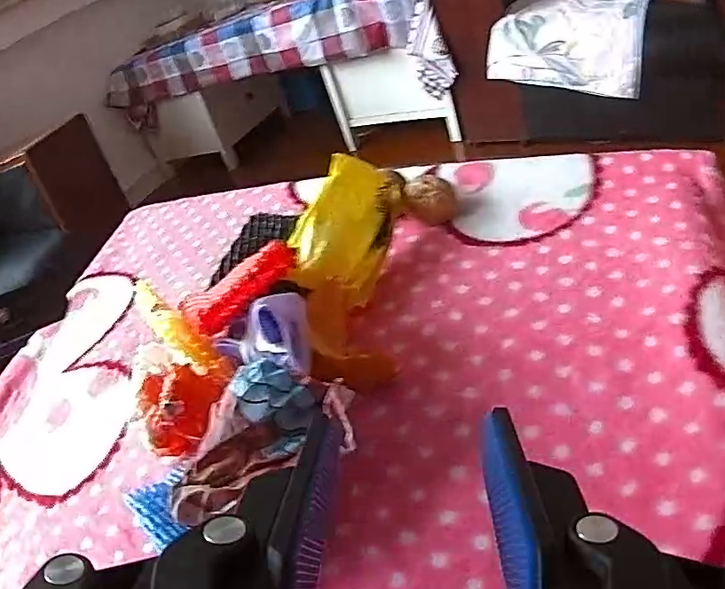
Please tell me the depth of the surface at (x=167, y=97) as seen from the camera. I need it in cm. 182.7 centimetres
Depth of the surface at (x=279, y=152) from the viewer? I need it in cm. 195.9 centimetres
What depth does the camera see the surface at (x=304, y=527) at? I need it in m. 0.086 metres
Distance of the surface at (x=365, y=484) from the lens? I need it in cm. 22.7 centimetres
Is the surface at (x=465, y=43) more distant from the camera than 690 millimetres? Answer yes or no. yes
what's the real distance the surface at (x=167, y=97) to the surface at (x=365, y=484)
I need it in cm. 192.9 centimetres
